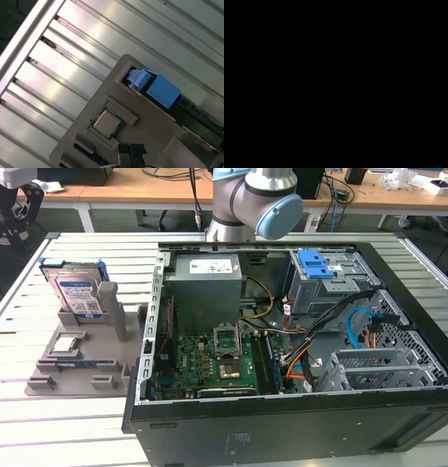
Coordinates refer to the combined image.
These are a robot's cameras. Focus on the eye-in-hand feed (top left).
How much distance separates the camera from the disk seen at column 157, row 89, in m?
It's roughly 0.21 m from the lens.
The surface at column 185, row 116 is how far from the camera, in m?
The camera is 0.22 m from the surface at column 185, row 116.
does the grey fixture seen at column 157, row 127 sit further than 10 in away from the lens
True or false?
true
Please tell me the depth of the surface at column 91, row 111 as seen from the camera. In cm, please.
It's 37 cm away.
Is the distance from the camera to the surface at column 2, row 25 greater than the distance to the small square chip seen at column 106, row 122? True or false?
true
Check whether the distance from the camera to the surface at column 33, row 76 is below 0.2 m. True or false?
false
